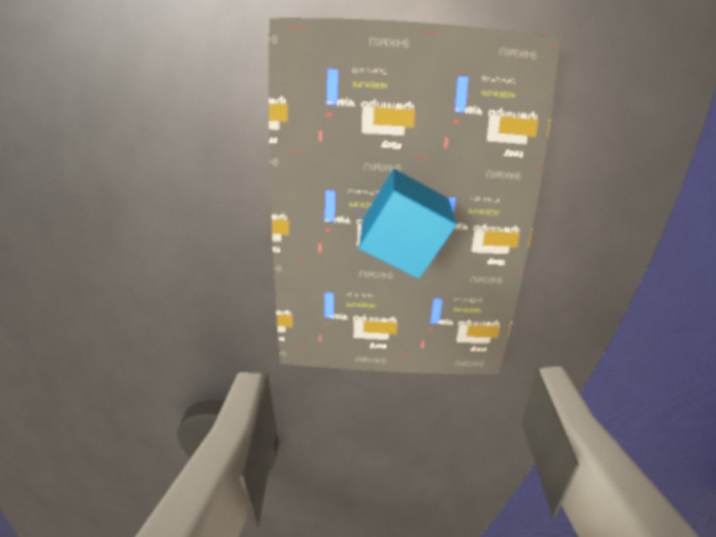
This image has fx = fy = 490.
What forward advance puts the fingertips level with the book? Reply in plain English.

I'd say 6.0in.

From the wrist camera view, how far is the block from the fingertips? Reply in plain English.

roughly 4.7in

What horizontal-and-vertical displacement aligns the gripper with the book? Reply in plain English.

Correction is 0.9in right and 1.6in up.

To aim at the surface at [488, 405], where should the TCP go, across and up or down? Reply in plain English.

Jog 3.5in right and 7.3in down.

